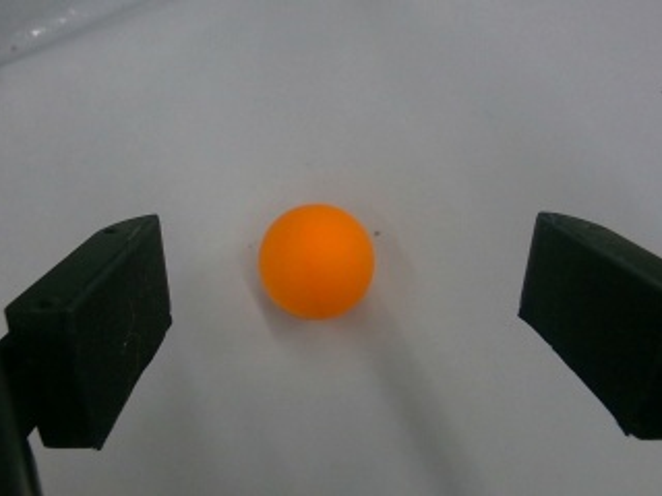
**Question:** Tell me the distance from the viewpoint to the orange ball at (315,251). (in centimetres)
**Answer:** 14.2 centimetres

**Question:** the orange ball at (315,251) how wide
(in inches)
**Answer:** 1.5 inches

